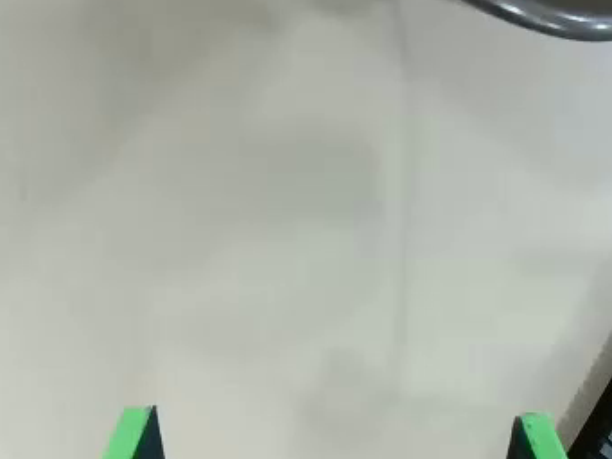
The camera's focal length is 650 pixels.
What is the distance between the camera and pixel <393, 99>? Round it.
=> 29cm
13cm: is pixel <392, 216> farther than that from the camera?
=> Yes
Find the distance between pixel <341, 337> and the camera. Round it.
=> 27cm
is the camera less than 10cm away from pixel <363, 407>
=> No
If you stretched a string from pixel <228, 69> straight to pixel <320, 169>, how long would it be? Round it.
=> 6cm
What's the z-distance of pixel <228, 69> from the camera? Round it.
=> 28cm
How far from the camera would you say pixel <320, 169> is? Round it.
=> 28cm
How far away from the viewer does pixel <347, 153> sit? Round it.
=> 28cm
